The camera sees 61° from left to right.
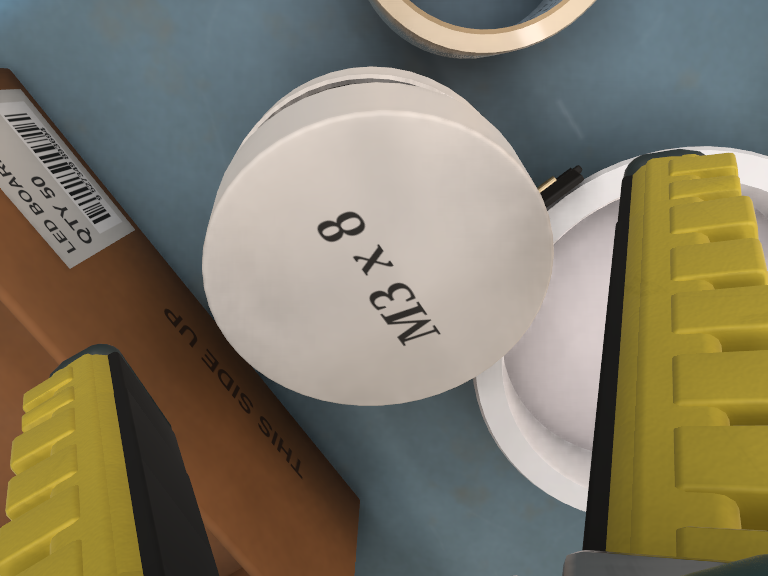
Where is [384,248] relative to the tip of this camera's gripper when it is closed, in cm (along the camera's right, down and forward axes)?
(0.1, -1.4, 2.1)

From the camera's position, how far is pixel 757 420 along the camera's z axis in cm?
7.0

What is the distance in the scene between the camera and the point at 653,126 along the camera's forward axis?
0.891ft

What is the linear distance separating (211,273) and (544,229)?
0.271ft

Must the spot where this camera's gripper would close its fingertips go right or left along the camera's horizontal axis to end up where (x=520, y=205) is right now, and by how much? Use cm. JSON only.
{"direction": "right", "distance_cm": 3.4}

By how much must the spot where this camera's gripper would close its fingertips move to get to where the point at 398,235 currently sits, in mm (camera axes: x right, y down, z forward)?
(5, -17, 19)

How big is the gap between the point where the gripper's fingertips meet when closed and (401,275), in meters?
0.03

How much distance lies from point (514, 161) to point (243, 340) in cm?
8.3

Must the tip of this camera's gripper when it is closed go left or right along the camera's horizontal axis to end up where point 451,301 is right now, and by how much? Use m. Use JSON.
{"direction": "right", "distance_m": 0.019}

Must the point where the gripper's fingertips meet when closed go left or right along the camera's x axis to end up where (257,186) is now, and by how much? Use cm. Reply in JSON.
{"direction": "left", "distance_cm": 2.7}

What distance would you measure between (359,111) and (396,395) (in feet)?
0.28

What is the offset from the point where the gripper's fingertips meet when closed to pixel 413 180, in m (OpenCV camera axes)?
(0.008, -0.029, 0.011)

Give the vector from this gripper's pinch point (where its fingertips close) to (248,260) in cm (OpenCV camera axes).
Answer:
(-3.2, -1.1, 2.0)

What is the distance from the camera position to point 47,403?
0.404ft

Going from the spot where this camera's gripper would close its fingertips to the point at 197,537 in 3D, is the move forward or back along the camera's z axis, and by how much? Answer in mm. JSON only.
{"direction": "back", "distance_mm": 30}

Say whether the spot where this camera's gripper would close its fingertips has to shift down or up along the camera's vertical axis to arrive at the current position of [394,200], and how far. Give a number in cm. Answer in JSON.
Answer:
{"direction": "up", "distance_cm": 2.5}

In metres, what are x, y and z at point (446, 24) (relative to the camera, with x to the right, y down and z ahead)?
(0.020, -0.084, 0.209)

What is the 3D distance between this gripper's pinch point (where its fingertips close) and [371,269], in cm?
2.6

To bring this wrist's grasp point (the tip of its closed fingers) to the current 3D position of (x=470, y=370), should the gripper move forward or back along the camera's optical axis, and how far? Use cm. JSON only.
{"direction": "forward", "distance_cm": 4.7}

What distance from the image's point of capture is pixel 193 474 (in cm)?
22.0
